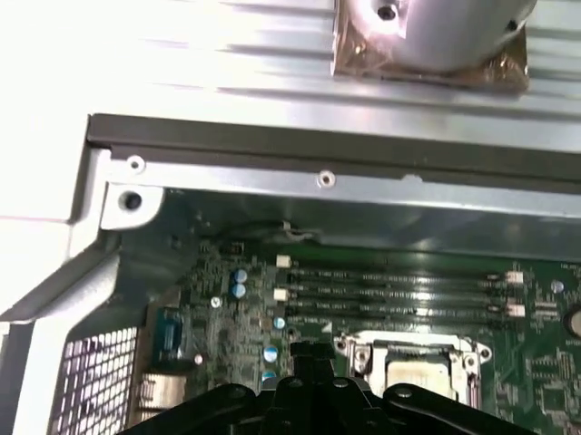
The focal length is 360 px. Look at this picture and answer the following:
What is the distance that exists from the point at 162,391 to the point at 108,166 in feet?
0.495

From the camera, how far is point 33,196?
3.55 inches

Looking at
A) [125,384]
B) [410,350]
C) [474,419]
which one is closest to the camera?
[474,419]

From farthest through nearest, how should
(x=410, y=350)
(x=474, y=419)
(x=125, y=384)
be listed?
(x=410, y=350)
(x=125, y=384)
(x=474, y=419)

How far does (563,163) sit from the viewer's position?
9.8 centimetres

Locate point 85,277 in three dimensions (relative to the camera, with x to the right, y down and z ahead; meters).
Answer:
(-0.059, 0.016, 0.103)

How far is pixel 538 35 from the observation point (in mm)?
303

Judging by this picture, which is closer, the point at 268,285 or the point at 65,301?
the point at 65,301

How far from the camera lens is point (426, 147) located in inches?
3.82

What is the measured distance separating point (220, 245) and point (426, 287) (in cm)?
14.2

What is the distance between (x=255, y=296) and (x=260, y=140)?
0.522 feet

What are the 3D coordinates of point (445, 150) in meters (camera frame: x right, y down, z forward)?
(0.042, -0.019, 0.097)

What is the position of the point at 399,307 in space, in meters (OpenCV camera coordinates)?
(0.073, 0.057, 0.238)

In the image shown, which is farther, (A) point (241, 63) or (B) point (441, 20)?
(A) point (241, 63)

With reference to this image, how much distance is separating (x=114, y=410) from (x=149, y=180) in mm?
138

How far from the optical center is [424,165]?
97mm

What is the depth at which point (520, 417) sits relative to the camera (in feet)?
0.752

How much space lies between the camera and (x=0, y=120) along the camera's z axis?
10.40 inches

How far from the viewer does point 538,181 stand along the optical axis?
3.85 inches

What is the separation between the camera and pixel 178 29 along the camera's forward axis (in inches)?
11.49

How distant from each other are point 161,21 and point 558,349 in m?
0.385

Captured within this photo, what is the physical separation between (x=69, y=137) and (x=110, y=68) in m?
0.225

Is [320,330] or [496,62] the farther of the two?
[496,62]
